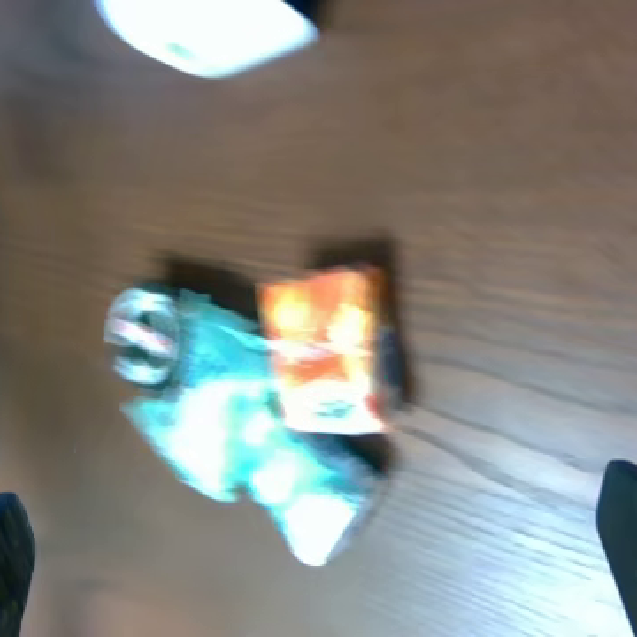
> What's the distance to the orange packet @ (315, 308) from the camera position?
262 mm
